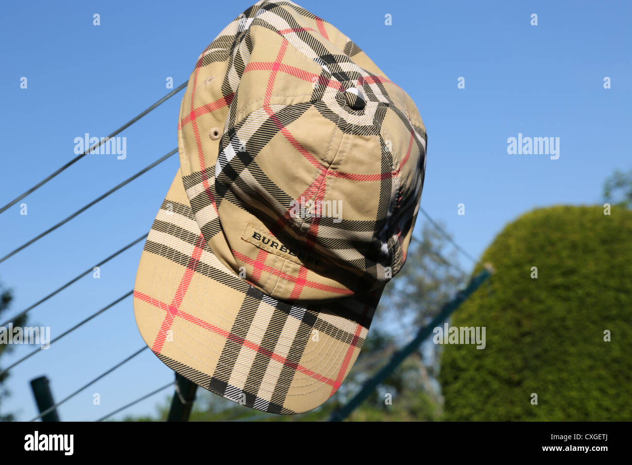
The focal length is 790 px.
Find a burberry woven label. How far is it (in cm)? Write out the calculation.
Pixel: (277, 246)
Endpoints: (243, 231), (318, 265)
Size in the image = sqrt((318 - 243)**2 + (265 - 231)**2) = 82 px
True size ~ 6.0 cm
Distance = focal length * true size / size in the image = 790 * 6.0 / 82 = 57.8 cm
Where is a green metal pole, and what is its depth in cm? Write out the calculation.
Pixel: (411, 346)
Endpoints: (330, 420), (492, 267)
Size in the image = sqrt((492 - 330)**2 + (420 - 267)**2) = 223 px
True size ~ 37.8 cm
Distance = focal length * true size / size in the image = 790 * 37.8 / 223 = 133.9 cm
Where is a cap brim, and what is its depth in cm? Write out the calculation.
Pixel: (238, 323)
Endpoints: (139, 264), (341, 382)
Size in the image = sqrt((341 - 139)**2 + (382 - 264)**2) = 234 px
True size ~ 17.2 cm
Distance = focal length * true size / size in the image = 790 * 17.2 / 234 = 58.1 cm
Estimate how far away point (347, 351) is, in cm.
63.0
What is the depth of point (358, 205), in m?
0.555
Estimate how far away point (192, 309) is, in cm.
58.0
